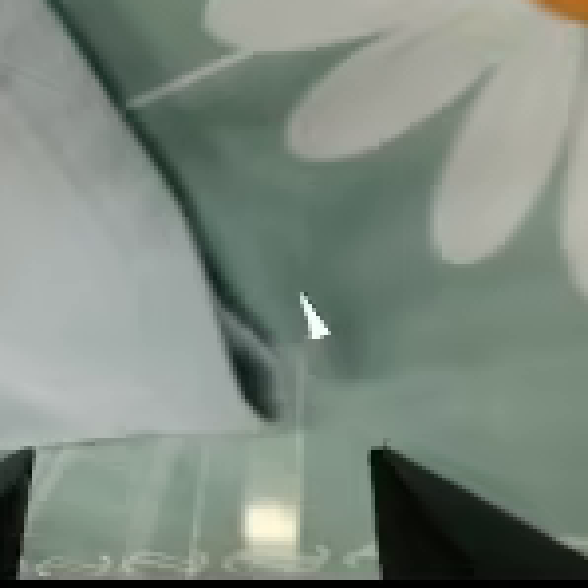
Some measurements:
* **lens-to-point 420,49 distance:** 14 cm.
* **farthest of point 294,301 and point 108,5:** Point 294,301.
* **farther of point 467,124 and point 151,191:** Point 151,191.
